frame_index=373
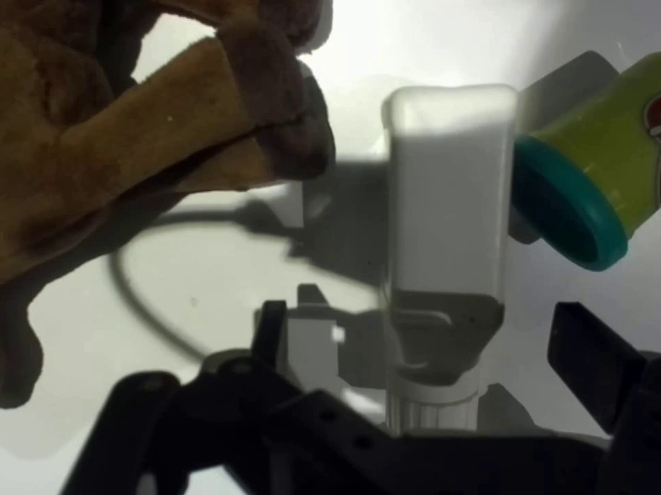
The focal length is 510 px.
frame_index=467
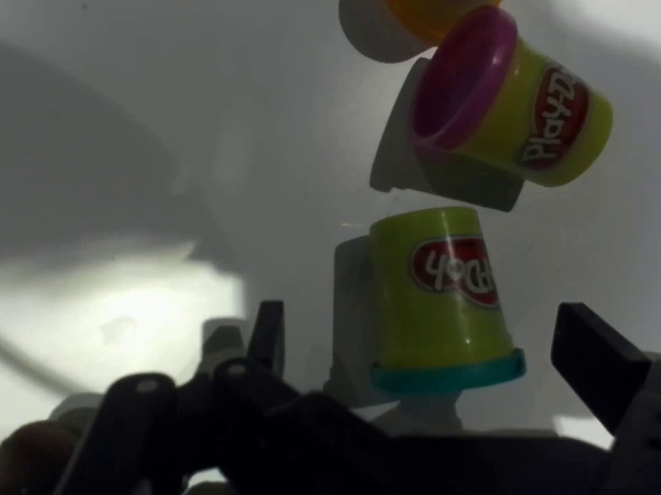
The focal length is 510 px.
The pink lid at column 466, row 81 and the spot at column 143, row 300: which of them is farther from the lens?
the spot at column 143, row 300
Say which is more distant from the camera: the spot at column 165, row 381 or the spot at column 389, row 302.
the spot at column 389, row 302
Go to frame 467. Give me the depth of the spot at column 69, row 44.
174 millimeters
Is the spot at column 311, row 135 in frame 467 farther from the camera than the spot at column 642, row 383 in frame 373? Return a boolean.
true
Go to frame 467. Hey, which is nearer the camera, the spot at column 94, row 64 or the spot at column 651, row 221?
the spot at column 94, row 64
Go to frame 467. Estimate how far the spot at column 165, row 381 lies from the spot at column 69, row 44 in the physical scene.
131 millimeters
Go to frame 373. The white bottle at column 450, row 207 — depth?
142 millimeters
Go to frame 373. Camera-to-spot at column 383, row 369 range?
211 millimeters
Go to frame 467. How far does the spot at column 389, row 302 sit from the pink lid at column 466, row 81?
72 millimeters
